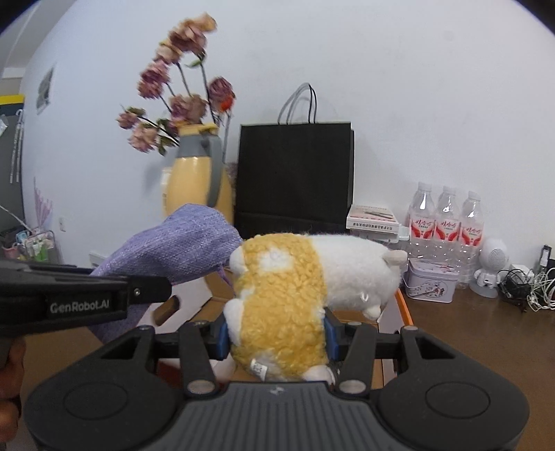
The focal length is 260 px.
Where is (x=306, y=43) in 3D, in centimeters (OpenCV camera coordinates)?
(7.4, -53.0, 50.3)

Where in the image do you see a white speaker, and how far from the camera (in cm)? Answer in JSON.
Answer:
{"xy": [492, 266], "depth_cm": 44.1}

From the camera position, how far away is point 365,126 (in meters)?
0.53

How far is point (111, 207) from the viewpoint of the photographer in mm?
927

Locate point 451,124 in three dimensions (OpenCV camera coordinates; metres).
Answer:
(0.403, -0.292, 0.447)

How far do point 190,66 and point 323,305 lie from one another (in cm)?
48.0

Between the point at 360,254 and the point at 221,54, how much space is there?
29.76 inches

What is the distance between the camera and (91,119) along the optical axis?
0.86 meters

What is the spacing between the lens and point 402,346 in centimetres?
7.8

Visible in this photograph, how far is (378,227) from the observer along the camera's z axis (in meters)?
0.44

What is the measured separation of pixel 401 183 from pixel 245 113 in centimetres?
43.8

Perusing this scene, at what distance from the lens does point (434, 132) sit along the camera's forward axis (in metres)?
0.47

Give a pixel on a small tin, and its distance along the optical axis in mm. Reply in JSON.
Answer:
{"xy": [429, 282], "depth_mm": 442}

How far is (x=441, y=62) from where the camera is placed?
15.75 inches

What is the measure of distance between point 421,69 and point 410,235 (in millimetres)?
412

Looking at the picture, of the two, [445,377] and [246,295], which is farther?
[246,295]

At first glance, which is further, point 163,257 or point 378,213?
point 378,213

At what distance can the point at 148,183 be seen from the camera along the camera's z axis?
81.0 cm

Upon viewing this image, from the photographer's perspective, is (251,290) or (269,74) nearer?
(251,290)
